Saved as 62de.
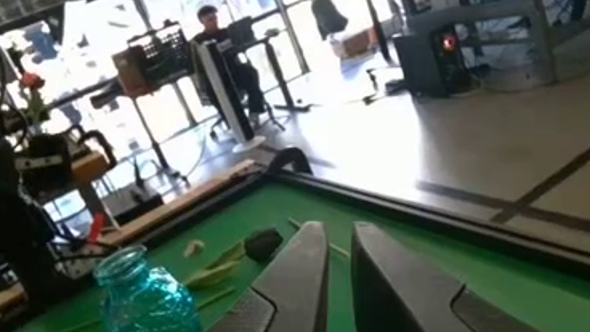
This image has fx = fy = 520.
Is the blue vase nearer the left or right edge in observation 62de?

Left.

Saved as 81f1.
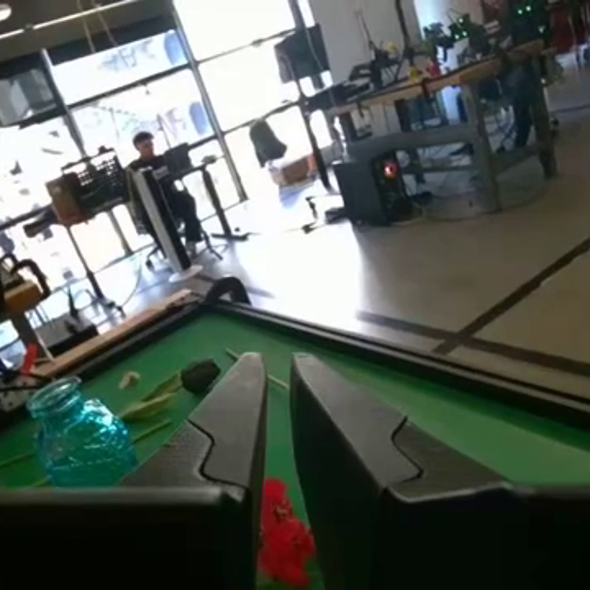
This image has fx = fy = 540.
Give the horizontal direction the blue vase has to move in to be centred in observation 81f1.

Right.

